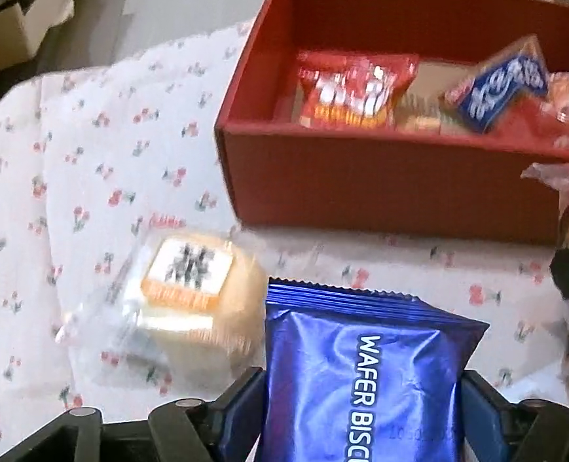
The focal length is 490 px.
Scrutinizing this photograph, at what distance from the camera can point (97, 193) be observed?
0.292m

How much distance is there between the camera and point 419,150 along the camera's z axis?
0.207 m

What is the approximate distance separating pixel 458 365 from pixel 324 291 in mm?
50

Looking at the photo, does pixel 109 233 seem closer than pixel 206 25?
Yes

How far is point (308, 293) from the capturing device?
0.162 metres

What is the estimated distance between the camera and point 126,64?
14.60 inches

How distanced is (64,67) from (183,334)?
92.8 cm

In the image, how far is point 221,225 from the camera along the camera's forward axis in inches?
10.61

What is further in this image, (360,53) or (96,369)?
(360,53)

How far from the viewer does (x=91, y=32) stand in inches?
39.49

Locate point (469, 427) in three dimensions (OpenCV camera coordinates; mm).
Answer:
(50, 54, 121)

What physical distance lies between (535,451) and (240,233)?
0.208 meters

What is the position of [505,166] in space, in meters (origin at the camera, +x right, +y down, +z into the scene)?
(0.100, -0.031, 0.207)

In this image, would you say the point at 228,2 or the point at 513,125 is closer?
the point at 513,125

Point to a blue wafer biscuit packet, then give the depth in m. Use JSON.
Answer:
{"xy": [361, 404], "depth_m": 0.135}

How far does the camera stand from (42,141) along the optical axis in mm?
321

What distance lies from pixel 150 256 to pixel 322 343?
0.096 metres

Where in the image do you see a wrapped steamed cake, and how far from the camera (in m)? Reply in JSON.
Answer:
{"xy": [184, 296], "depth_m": 0.199}

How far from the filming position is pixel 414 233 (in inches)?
10.06

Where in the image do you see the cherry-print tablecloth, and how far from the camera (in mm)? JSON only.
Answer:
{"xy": [40, 194], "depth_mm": 292}
